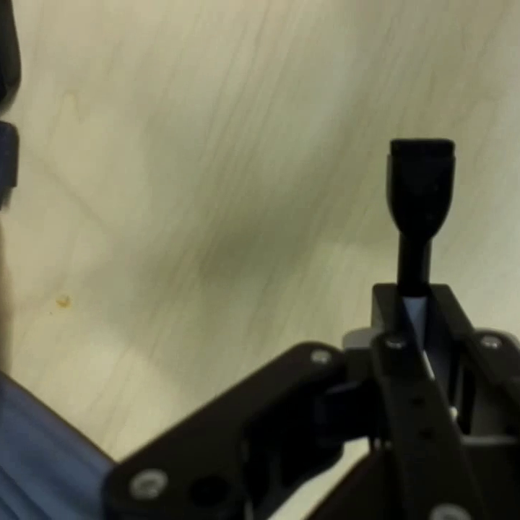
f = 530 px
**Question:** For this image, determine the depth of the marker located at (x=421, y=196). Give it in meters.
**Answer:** roughly 0.156 m

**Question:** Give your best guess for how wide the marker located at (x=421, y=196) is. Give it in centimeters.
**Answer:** roughly 1.6 cm

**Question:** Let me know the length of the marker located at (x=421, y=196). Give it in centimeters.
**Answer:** roughly 4.8 cm

